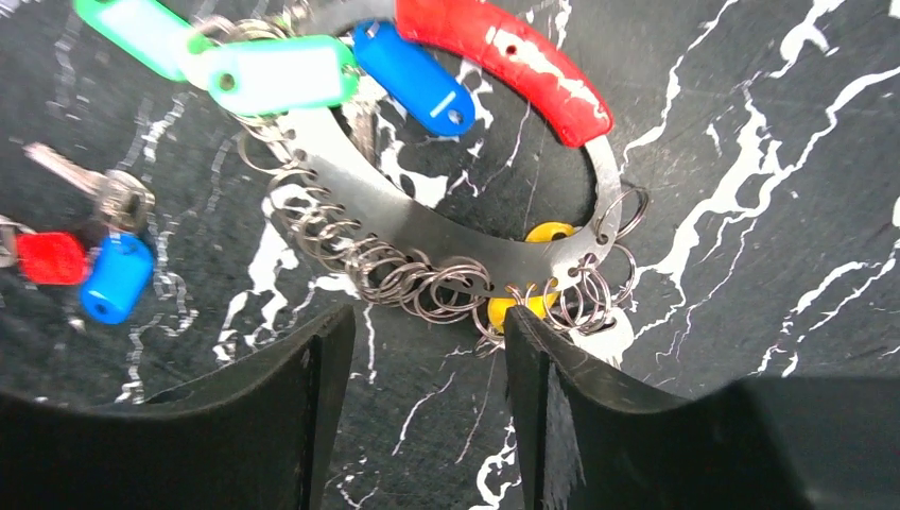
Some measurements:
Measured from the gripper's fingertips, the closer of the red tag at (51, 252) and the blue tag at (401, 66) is the blue tag.
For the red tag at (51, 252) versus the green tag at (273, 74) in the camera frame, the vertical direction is down.
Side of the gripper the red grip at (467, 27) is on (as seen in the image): right
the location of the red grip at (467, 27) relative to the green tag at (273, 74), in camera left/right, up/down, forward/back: 6.5 centimetres to the right, 1.2 centimetres up and 0.9 centimetres back
